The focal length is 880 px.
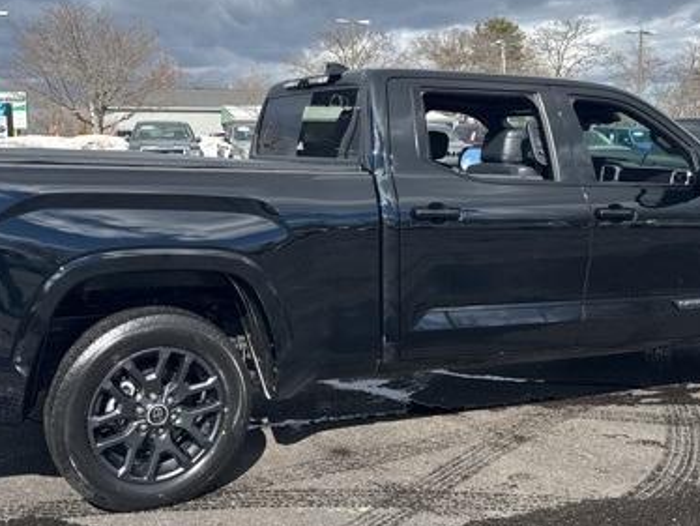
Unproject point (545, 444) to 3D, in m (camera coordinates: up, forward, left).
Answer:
(-0.95, 4.72, -1.03)

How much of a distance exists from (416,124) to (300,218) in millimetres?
857

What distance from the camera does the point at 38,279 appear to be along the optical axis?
3460 millimetres

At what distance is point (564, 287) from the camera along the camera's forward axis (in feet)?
15.0

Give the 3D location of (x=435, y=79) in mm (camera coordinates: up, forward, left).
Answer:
(949, 4498, -440)

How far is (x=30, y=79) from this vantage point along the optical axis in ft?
146

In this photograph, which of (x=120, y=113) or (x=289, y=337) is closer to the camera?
(x=289, y=337)

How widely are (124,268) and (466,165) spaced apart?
6.73ft

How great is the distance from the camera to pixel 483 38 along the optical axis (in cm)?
5168

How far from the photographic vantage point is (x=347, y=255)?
157 inches

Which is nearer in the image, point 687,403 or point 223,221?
point 223,221

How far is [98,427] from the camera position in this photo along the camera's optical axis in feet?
12.3

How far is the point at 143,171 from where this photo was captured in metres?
3.73

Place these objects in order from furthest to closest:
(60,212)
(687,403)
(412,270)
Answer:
(687,403) > (412,270) > (60,212)

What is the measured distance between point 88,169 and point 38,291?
1.80 ft

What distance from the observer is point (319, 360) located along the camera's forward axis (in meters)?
4.04

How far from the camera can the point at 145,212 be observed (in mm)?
3621

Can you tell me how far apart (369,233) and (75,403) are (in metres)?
1.46

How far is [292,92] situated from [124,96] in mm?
42487

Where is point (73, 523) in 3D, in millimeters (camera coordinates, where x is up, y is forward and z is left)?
(-1075, 3732, 1147)

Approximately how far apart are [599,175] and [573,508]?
2050 millimetres

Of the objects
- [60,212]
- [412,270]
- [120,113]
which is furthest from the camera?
[120,113]

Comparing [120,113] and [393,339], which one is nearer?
[393,339]
